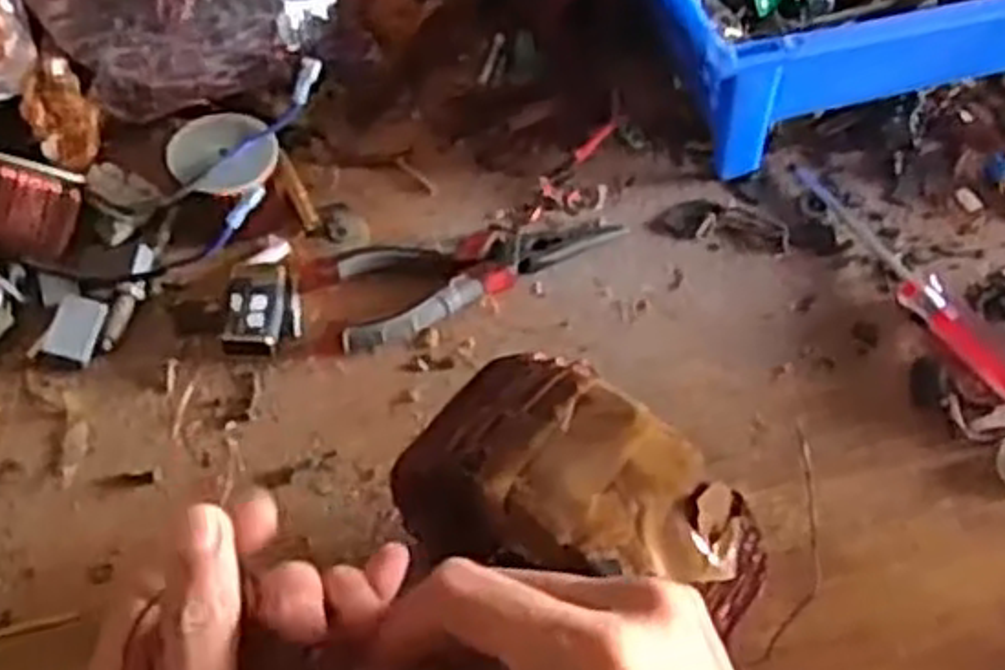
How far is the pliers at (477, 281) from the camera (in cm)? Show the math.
Edge pixels: (307, 289), (624, 226)
Physical size across the view ≈ 16.0 cm
Size in pixels = √((624 - 307)² + (289 - 226)²) = 323 px
Focal length ≈ 1150 px
Depth = focal length × physical size / size in pixels = 1150 × 16.0 / 323 = 57.0 cm
